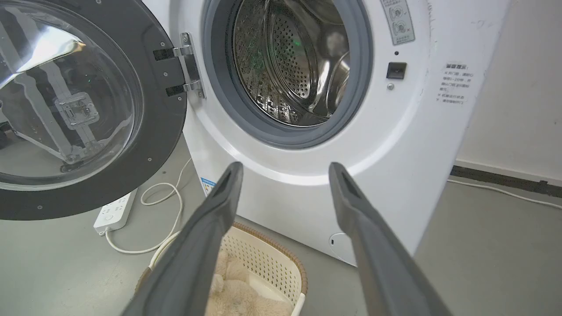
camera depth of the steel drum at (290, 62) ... 0.687 meters
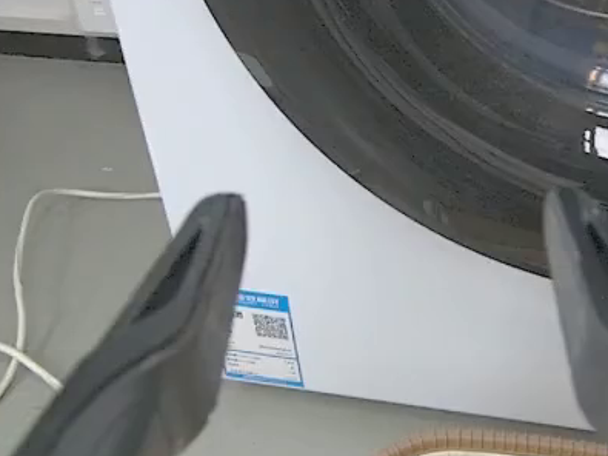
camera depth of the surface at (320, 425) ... 0.627 meters
